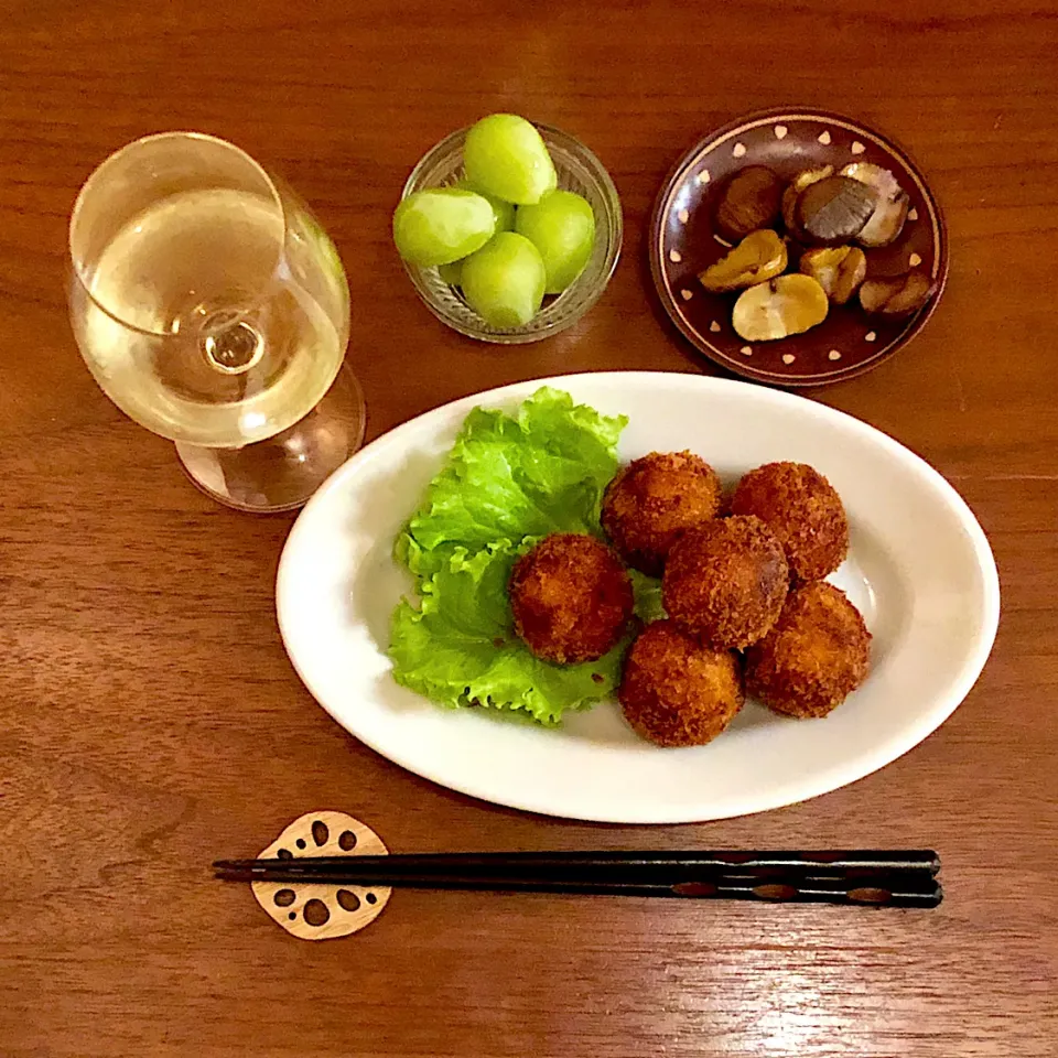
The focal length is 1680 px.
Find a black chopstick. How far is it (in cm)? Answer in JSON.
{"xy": [627, 872], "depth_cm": 51.0}
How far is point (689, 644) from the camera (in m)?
0.50
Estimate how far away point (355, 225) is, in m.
0.55
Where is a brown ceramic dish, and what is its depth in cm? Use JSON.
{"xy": [704, 246], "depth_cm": 54.6}
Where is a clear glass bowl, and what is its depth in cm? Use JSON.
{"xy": [556, 305], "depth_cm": 53.8}
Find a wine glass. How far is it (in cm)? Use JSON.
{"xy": [215, 317], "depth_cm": 47.6}
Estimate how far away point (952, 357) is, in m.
0.55
